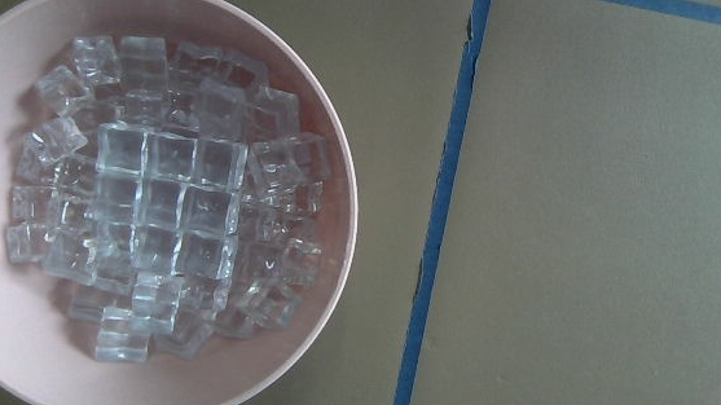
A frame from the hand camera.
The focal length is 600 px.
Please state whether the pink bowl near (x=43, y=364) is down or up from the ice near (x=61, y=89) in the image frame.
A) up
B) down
B
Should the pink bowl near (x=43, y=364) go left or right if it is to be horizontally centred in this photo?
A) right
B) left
A
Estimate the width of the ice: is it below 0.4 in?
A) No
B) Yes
A
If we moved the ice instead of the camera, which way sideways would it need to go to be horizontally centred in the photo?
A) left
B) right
B
